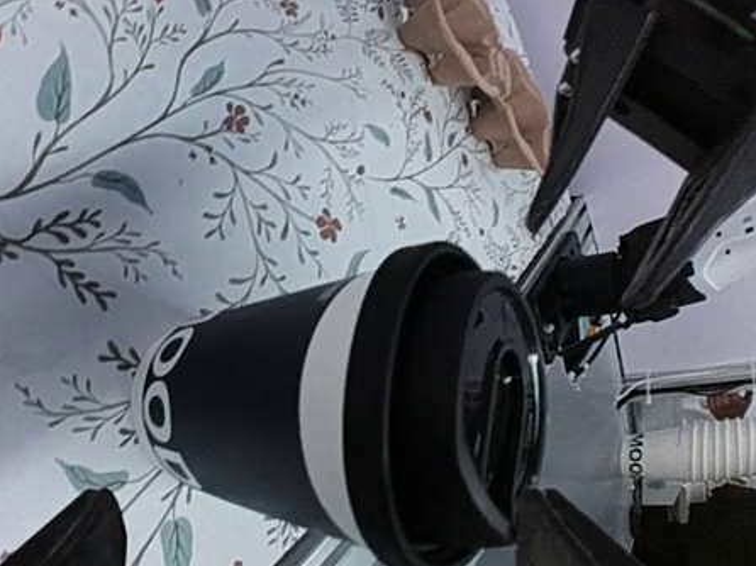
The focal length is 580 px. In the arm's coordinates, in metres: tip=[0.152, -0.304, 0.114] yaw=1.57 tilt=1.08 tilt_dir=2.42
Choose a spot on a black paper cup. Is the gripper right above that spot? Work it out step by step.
Black paper cup: pixel (363, 409)
Going straight down, the gripper lands at: (52, 457)
Error right in the image ≈ 0.015 m
Error up in the image ≈ 0.021 m
Image right, in the arm's axes = (cos(yaw), sin(yaw)) = (cos(1.57), sin(1.57)) = (0.001, 1.000)
Image up, in the arm's axes = (-sin(yaw), cos(yaw)) = (-1.000, 0.001)
Move = error right × image right + error up × image up = 0.015 × (0.001, 1.000) + 0.021 × (-1.000, 0.001) = (-0.021, 0.015) m
Target = tip + move = (0.152, -0.304) + (-0.021, 0.015) = (0.131, -0.289) m
Distance to move = √((-0.021)² + 0.015²) = 0.026 m
Lined up (within 0.02 m)? 0.026 ≥ 0.02, so no
